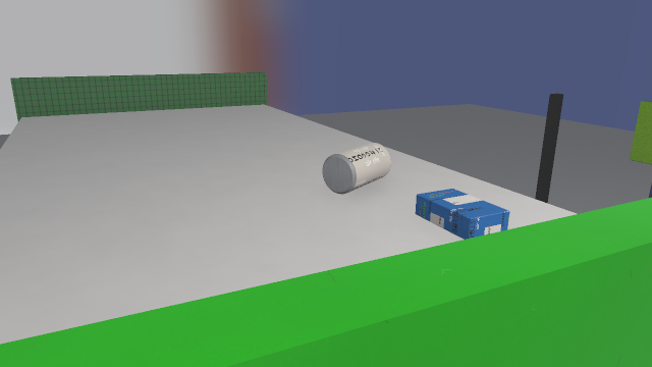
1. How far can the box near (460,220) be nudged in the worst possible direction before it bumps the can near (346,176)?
4.3 inches
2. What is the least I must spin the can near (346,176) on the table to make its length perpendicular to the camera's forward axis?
54°
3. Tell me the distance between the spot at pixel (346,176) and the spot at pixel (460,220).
8.4 inches
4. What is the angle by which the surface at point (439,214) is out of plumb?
0°
